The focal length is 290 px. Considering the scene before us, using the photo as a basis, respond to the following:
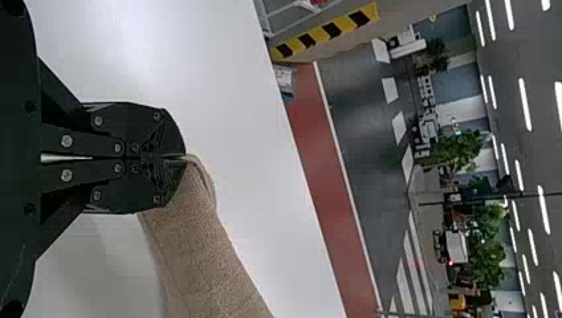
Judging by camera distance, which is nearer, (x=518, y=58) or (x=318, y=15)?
(x=318, y=15)

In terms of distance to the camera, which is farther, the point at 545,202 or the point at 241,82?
the point at 545,202

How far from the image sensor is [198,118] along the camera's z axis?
1.109 feet

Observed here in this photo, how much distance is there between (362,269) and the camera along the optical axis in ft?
10.361

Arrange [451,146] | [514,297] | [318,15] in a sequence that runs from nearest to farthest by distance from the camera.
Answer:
1. [318,15]
2. [451,146]
3. [514,297]

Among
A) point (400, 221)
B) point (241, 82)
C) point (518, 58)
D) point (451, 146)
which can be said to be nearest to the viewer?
point (241, 82)

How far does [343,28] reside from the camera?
1.893 metres

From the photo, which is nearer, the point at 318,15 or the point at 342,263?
the point at 318,15

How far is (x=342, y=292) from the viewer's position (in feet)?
8.713

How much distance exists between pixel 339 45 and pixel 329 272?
2.153 meters

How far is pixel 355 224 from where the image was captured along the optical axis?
10.628 ft

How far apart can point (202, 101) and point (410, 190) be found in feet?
22.246

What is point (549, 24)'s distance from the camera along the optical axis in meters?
4.645

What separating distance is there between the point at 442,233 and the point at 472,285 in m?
2.176

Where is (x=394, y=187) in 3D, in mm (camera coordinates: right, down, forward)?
(2081, 546, 5270)

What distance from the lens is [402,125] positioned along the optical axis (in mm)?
7447

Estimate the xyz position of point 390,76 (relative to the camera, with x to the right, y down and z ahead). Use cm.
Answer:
(277.9, -208.0, 728.2)

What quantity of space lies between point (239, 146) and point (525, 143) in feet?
31.499

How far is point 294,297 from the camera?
0.442m

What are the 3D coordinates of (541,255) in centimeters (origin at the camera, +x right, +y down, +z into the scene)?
(758.3, 283.7, 829.0)

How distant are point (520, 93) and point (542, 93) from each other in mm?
1647

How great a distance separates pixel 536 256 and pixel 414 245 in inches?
246.18

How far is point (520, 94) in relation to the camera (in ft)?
22.838
